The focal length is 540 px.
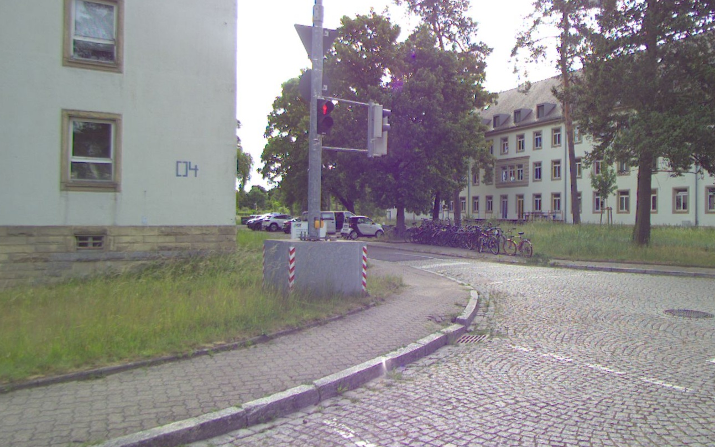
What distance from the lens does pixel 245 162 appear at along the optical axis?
37.6m

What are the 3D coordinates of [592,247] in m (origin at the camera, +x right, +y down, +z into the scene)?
(8.66, 0.84, 19.41)

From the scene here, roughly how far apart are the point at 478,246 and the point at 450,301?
12348mm

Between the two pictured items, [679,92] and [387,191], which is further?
[387,191]

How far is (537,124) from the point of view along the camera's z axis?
6068cm

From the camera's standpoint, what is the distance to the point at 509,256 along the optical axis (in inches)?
759

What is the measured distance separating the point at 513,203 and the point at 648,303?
187 ft

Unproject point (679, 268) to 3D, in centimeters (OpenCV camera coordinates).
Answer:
(929, 124, 1501)

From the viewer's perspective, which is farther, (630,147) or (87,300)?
(630,147)

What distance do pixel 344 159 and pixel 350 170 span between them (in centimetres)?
93

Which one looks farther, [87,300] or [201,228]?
[201,228]

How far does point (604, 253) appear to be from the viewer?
18.2 m

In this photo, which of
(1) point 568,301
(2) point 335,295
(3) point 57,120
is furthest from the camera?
(3) point 57,120

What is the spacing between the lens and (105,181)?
16.8 m

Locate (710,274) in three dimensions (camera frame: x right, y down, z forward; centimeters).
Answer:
(945, 131, 1386)

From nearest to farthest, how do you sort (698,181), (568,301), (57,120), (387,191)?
(568,301), (57,120), (387,191), (698,181)

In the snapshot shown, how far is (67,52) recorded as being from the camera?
54.0 feet

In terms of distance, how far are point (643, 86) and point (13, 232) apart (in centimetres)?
2064

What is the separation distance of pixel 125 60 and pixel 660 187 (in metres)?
45.1

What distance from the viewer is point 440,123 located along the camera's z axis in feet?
93.3

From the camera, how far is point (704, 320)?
25.3 feet

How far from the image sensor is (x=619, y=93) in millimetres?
21600

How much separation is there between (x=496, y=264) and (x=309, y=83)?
28.7 feet
